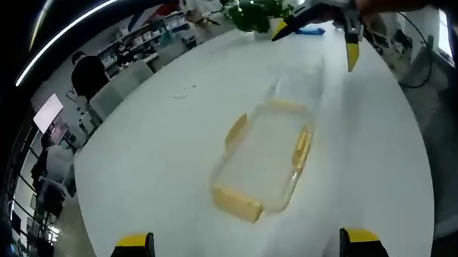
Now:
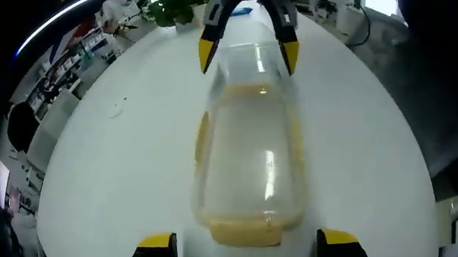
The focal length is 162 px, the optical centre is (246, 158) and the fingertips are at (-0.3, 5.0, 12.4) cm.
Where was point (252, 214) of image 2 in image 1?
[247, 194]
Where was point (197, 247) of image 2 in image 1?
[199, 205]
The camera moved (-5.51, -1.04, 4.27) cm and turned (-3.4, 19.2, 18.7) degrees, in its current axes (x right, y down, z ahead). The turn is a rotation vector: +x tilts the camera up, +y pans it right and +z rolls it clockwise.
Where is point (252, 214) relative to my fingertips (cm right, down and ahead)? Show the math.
Same point in image 1: (247, 194)
Lens distortion: small
Corrected for the turn = (247, 194) rotated by (3.4, -19.2, -18.7) degrees = (203, 192)
Disparity in x = 203 - 252 = -49 px
Pixels from centre = 203 - 246 = -43 px
Depth = (focal length * move right - pixels from centre * move ahead) / disparity = (162 * (-5.51) - (-43) * 4.27) / (-49) = (-892.62 - (-183.61)) / (-49) = -709.01 / (-49) = 14.5 cm
Right of the camera: about 0.5 cm
Down from the camera: about 5.3 cm
Offset = (right, down, depth) - fingertips = (0.5, 5.3, 14.5) - (-0.3, 5.0, 12.4) = (0.8, 0.3, 2.1) cm
Would closing now pinch that exact spot? no
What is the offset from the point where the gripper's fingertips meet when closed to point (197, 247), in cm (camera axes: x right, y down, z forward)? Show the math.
Same point in image 1: (199, 205)
Lens distortion: too large to triangulate
Depth: about 13.3 cm
Right of the camera: about -4.8 cm
Down from the camera: about 8.6 cm
Offset = (right, down, depth) - fingertips = (-4.8, 8.6, 13.3) - (-0.3, 5.0, 12.4) = (-4.5, 3.6, 0.9) cm
Would closing now pinch that exact spot? no
